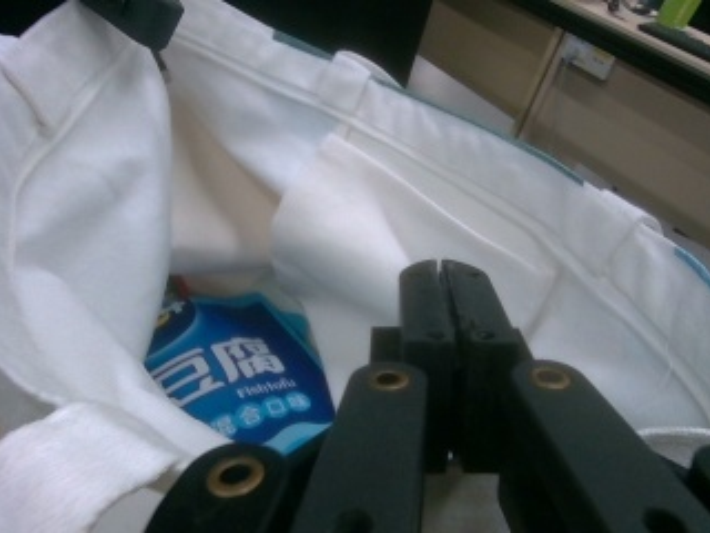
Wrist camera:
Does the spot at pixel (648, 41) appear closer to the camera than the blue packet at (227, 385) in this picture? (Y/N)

N

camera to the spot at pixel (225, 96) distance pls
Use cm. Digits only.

30.0

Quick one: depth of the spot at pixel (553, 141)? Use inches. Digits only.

65.5

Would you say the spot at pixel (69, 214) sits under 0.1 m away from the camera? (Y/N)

N

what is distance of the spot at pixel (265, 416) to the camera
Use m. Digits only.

0.273

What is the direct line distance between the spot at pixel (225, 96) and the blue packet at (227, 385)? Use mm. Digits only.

174

